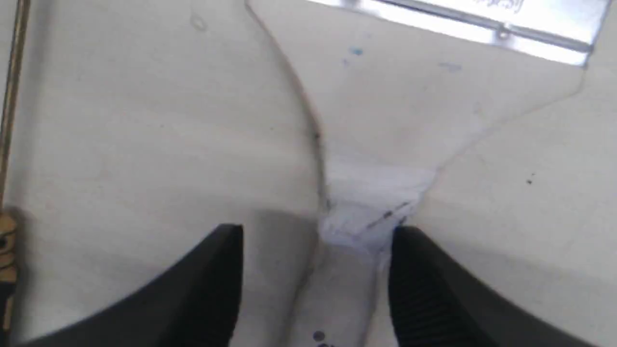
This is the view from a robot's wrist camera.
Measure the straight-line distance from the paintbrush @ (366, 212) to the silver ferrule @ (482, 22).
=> My estimate is 64 mm.
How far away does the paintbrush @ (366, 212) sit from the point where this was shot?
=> 133 mm from the camera.
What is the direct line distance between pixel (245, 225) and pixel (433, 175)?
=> Just about 61 mm.
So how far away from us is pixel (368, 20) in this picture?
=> 122 mm or so.
